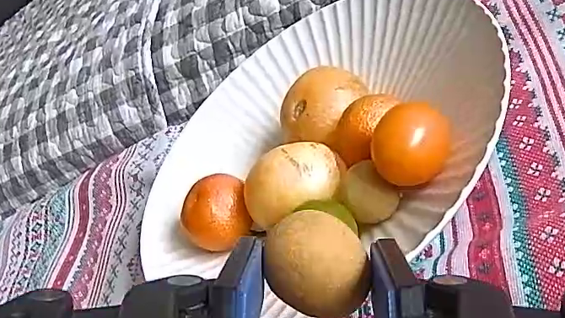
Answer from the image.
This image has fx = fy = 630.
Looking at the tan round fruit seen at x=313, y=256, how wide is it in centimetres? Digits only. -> 2.5
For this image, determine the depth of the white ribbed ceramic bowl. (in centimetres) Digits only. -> 31.7
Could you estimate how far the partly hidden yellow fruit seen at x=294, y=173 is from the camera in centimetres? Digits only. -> 27.0
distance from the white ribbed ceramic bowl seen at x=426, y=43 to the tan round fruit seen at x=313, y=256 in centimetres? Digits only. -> 20.6
